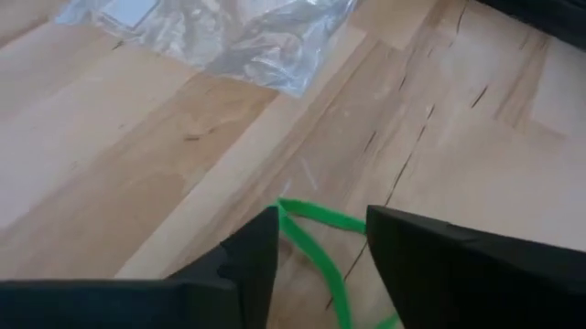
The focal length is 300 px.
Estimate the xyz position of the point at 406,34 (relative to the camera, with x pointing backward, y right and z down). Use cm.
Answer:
(-20.1, 7.7, -9.0)

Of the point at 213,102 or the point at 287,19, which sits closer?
the point at 213,102

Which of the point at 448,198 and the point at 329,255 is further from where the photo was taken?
the point at 448,198

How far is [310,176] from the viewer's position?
142mm

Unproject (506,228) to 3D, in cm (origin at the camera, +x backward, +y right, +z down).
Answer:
(-14.3, 10.3, 3.1)

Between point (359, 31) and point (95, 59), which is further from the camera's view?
point (359, 31)

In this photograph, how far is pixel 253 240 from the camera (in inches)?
3.05

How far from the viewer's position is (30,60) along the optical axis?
15.2 centimetres

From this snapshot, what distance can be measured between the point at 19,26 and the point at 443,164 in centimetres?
24.1

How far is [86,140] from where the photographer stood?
0.136 metres

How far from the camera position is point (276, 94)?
0.532 ft

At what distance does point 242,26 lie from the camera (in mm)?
182

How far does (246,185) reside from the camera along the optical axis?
0.448 ft

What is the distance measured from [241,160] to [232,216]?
0.028m

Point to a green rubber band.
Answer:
[313, 244]

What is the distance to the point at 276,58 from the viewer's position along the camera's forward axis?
0.173 m

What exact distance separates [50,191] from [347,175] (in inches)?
5.14

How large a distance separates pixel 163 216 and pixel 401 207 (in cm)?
10.8
